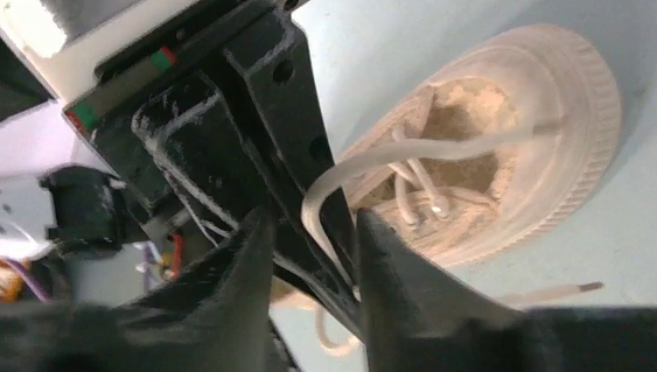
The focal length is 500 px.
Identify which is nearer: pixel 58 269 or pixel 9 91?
pixel 9 91

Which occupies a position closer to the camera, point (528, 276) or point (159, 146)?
point (159, 146)

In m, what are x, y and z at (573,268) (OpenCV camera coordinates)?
(0.126, 0.042, 0.264)

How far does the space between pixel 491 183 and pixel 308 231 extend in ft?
0.383

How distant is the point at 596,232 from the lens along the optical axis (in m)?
0.254

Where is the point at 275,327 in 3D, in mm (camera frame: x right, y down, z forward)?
(-47, 124, 449)

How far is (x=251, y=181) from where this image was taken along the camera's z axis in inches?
5.77

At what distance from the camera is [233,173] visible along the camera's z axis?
0.141m

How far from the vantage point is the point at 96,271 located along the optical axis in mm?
763

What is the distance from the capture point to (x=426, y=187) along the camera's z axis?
253mm

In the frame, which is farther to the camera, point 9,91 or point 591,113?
point 591,113

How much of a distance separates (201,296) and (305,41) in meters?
0.076

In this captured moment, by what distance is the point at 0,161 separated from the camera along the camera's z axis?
2.344ft

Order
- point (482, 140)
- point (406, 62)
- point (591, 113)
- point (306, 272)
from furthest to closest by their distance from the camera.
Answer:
1. point (406, 62)
2. point (482, 140)
3. point (591, 113)
4. point (306, 272)

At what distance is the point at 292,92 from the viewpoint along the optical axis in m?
0.139

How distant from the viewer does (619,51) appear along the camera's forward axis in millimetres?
239

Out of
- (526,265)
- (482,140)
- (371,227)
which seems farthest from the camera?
(526,265)

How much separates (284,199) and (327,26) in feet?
0.839

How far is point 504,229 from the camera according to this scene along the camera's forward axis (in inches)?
9.74

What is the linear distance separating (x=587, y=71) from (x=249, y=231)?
0.174 meters

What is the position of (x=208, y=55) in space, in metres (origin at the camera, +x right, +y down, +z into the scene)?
(-0.031, -0.033, 0.126)

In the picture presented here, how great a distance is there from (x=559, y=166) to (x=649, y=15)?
0.276 ft

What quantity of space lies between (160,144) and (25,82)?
0.367 feet
